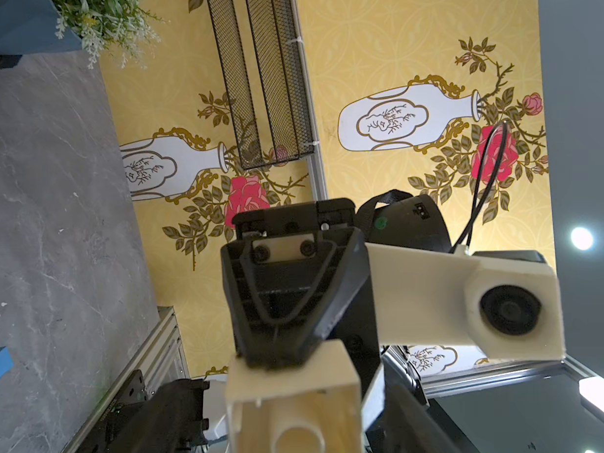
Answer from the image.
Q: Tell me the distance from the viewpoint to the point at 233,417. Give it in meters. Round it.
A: 0.08 meters
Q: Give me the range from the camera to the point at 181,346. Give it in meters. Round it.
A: 0.79 meters
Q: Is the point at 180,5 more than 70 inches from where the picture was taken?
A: no
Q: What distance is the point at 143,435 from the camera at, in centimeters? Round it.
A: 7 centimeters
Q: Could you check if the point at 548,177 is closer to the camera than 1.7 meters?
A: yes
